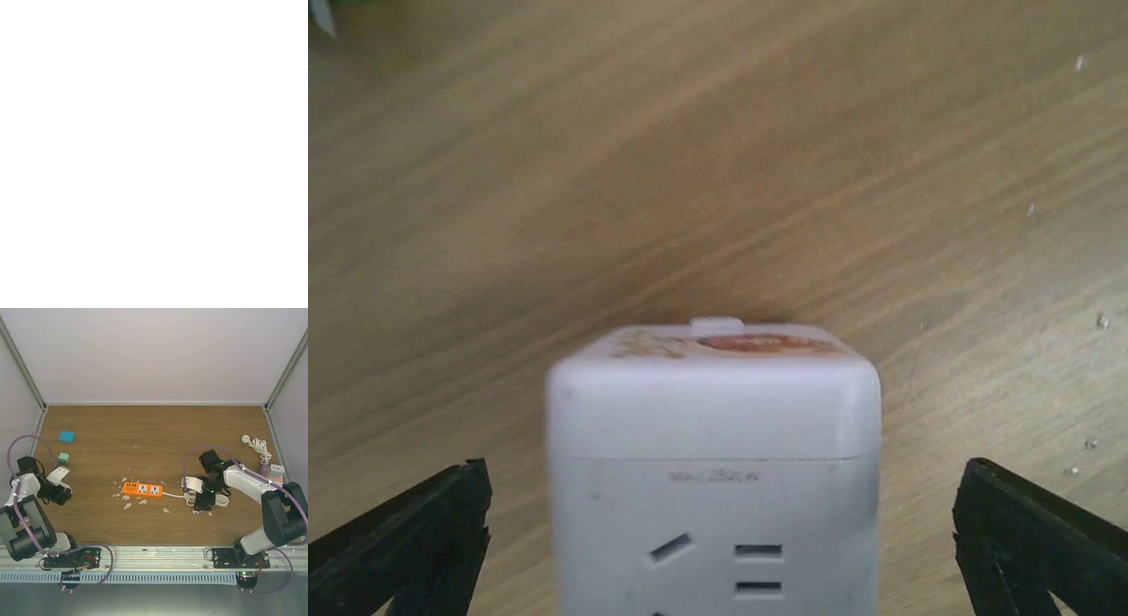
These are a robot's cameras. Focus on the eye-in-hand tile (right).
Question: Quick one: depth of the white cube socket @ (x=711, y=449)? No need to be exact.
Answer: 78 millimeters

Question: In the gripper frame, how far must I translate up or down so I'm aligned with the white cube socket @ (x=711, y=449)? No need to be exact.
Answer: Up by 19 millimeters

